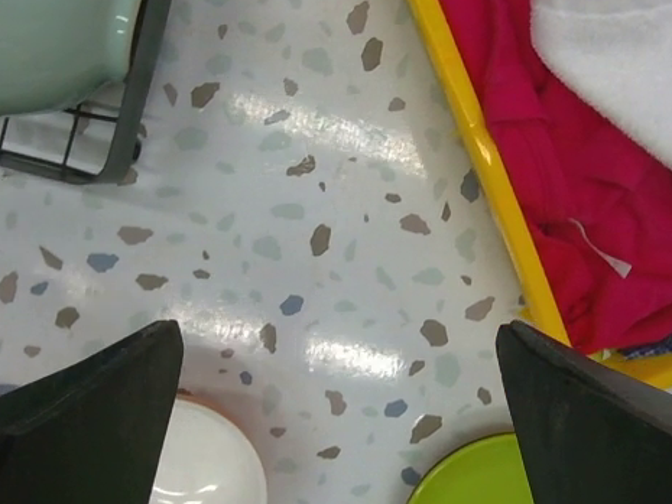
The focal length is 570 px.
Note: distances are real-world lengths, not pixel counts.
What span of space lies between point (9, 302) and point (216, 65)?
0.19 m

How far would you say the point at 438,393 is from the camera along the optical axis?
15.11 inches

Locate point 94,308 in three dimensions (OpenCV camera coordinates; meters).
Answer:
(-0.152, 0.036, 0.357)

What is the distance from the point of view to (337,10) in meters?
0.35

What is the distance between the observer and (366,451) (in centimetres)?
38.4

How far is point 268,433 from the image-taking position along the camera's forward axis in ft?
1.24

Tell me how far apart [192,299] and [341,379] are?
0.11m

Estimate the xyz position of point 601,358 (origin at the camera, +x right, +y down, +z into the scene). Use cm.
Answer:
(17.0, 6.9, 35.9)

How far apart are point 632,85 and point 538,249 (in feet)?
0.33

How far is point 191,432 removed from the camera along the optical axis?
14.56 inches

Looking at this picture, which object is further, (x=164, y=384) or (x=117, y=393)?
(x=164, y=384)

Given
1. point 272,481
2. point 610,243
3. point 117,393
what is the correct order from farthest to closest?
point 272,481, point 610,243, point 117,393

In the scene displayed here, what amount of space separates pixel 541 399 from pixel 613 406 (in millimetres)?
31

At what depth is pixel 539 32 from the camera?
0.27 metres

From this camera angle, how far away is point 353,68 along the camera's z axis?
1.159 ft

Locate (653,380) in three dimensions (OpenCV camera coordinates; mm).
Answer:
(187, 76, 328)

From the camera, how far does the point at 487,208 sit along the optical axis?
1.216ft

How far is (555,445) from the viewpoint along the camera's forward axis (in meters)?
0.11

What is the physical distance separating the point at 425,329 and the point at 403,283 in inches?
1.38

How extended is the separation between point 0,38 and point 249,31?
14.7 cm

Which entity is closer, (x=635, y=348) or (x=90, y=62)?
(x=90, y=62)

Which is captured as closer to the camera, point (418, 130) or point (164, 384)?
point (164, 384)

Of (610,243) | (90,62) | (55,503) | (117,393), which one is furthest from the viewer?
(610,243)
